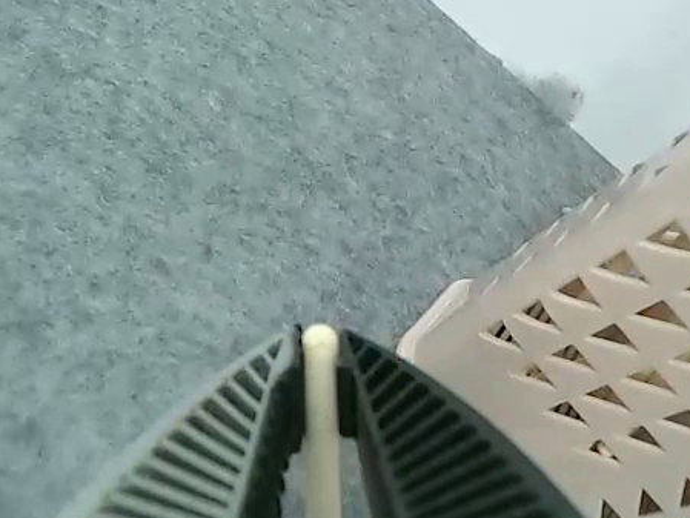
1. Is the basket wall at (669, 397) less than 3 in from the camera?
No.
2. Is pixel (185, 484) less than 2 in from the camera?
No.
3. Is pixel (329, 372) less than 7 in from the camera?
Yes.
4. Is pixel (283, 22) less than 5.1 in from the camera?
No.
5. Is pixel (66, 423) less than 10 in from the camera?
Yes.
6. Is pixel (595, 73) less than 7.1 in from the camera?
No.
